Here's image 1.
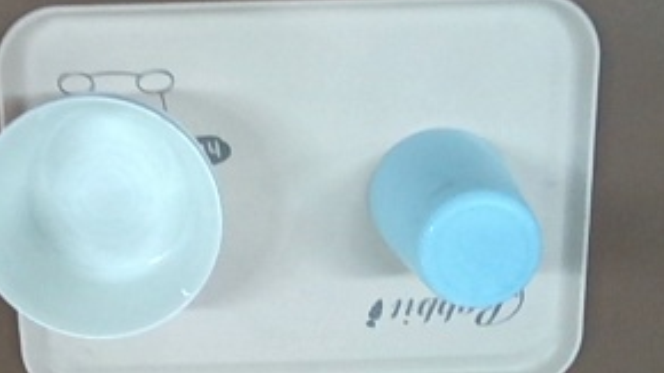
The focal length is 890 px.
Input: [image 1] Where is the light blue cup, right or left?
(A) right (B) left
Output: A
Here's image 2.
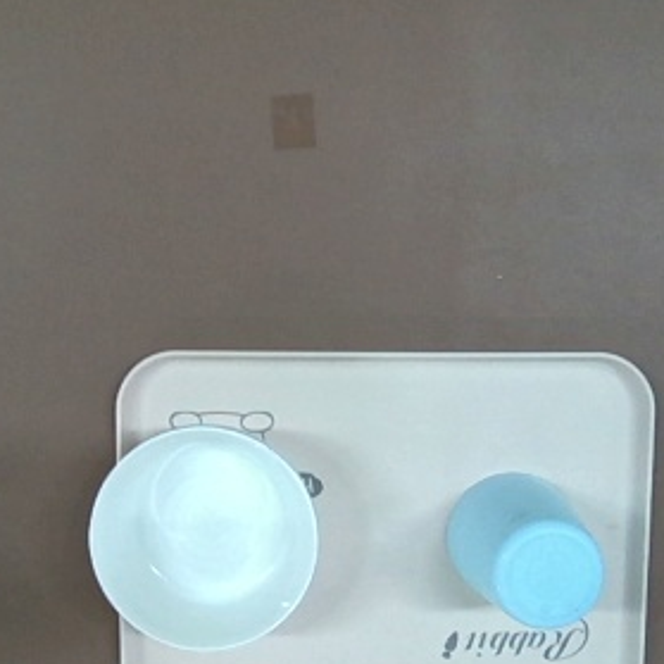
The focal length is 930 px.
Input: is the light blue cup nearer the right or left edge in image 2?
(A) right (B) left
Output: A
